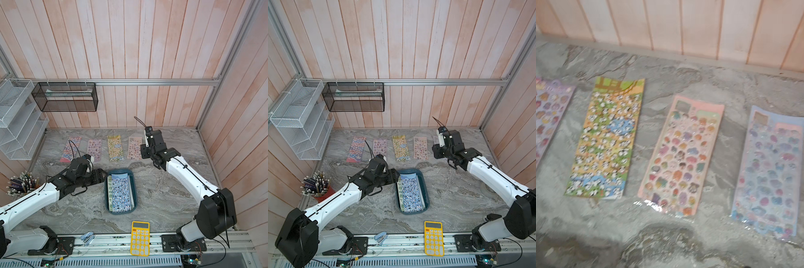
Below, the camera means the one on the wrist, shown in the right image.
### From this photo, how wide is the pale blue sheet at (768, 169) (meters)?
0.09 m

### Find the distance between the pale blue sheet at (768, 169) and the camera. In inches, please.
13 in

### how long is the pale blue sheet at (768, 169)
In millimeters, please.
196 mm

